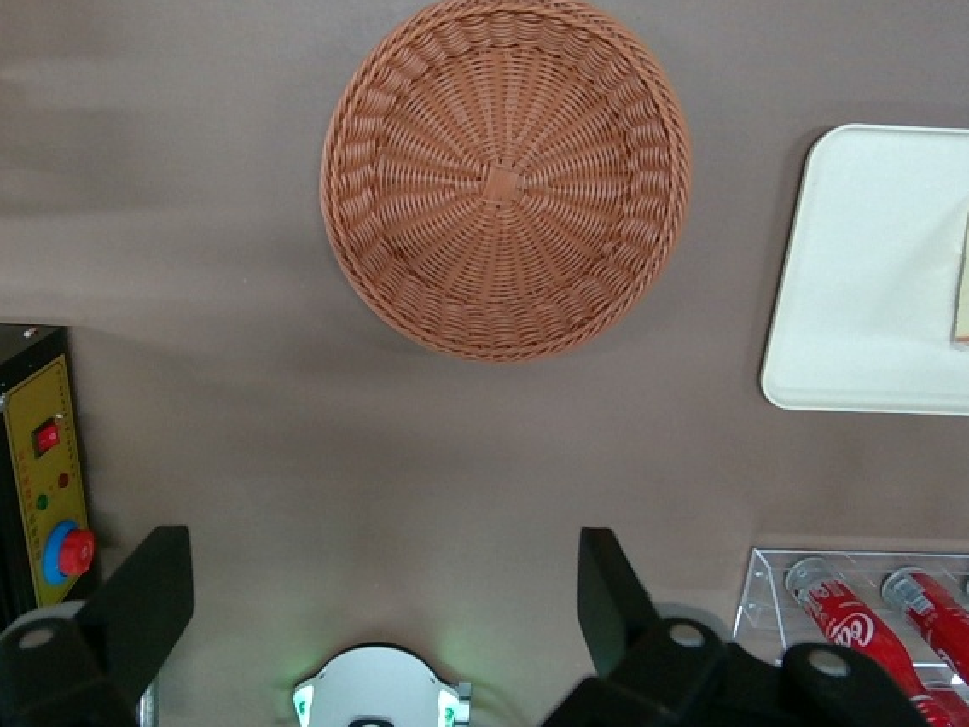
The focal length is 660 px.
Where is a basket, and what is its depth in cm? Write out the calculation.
Position in the image: (505, 162)
Endpoints: (332, 125), (681, 225)
Apparent size = √((681 − 332)² + (225 − 125)²) = 363 px
Real size ≈ 29.1 cm
Distance = focal length × real size / apparent size = 660 × 29.1 / 363 = 52.9 cm
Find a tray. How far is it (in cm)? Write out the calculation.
Position in the image: (869, 287)
Endpoints: (870, 409), (880, 126)
Apparent size = √((880 − 870)² + (409 − 126)²) = 283 px
Real size ≈ 27.0 cm
Distance = focal length × real size / apparent size = 660 × 27.0 / 283 = 63.0 cm
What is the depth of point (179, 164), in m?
0.57
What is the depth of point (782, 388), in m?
0.64
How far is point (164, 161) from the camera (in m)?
0.57
